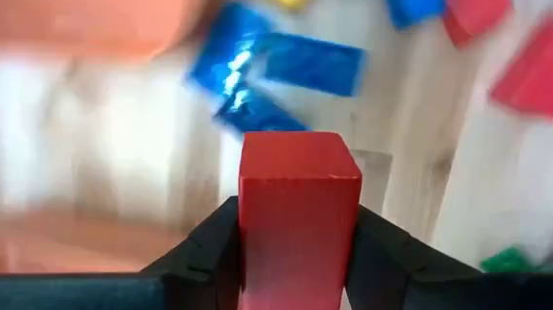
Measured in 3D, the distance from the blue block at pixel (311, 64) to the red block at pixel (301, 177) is 156 mm.
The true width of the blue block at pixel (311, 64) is 32 mm.
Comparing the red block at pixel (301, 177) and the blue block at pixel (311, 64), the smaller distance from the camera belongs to the red block.
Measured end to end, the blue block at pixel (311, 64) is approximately 65 mm.
